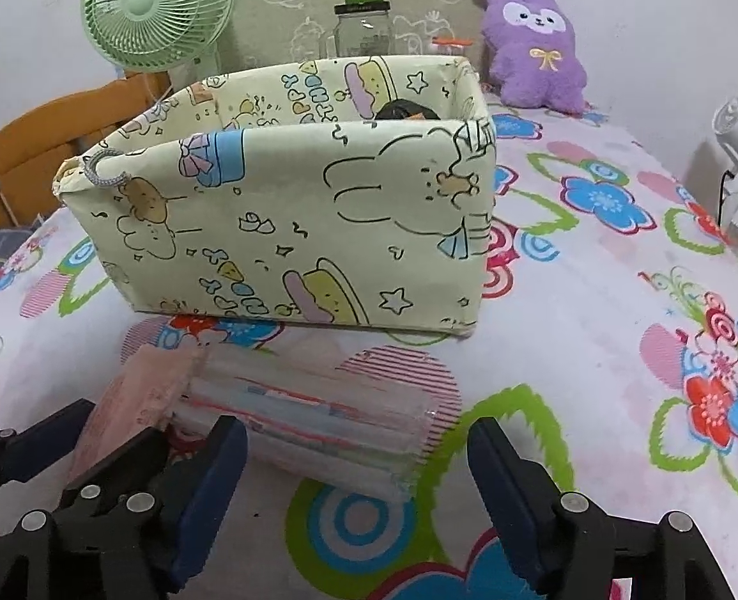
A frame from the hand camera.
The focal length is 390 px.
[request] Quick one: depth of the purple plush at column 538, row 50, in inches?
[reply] 15.8
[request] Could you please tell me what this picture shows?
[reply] A robot gripper is reaching towards a clear plastic package on a flower-patterned cloth, with a cartoon-print box behind it.
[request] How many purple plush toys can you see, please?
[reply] Just one.
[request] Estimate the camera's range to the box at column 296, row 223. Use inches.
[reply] 5.6
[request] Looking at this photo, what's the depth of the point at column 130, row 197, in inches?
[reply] 5.4
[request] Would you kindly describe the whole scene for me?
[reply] A surface covered with a colourful floral cloth holds a pale yellow open box printed with cartoons, and a clear plastic package with something pink at one end lies in front of it. Behind the box are a light green fan, a glass jar with a dark lid and a purple plush toy, with part of a wooden chair at the left. Two dark gripper fingers reach in from the bottom of the view.
